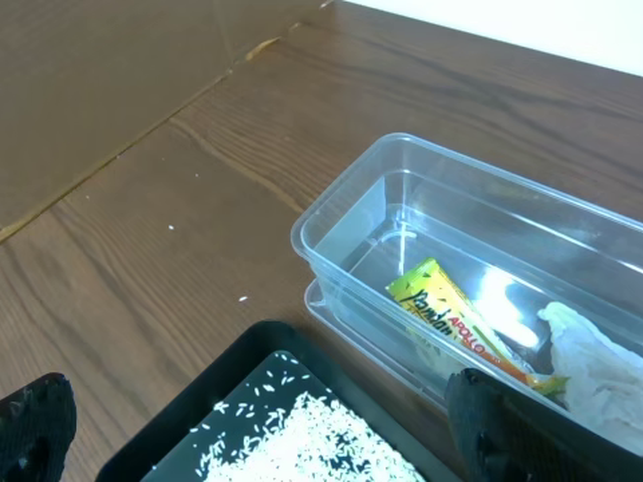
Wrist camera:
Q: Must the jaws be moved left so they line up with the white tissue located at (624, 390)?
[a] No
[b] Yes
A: [a] No
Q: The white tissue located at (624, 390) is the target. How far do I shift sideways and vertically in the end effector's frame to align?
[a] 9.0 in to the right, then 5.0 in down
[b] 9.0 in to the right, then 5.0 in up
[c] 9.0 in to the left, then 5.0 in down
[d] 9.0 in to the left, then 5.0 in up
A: [a] 9.0 in to the right, then 5.0 in down
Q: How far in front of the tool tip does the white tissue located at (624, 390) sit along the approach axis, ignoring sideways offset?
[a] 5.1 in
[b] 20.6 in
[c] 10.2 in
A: [a] 5.1 in
